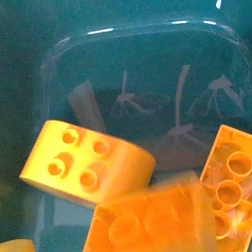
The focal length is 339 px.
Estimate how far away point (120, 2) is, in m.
0.206
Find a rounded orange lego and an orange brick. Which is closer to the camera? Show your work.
Rounded orange lego: at (85, 164), depth ≈ 15.6 cm
Orange brick: at (152, 242), depth ≈ 12.2 cm
Depths: 12.2 < 15.6
Closer to the camera: orange brick
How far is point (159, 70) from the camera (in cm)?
21.6
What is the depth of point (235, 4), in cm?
19.9
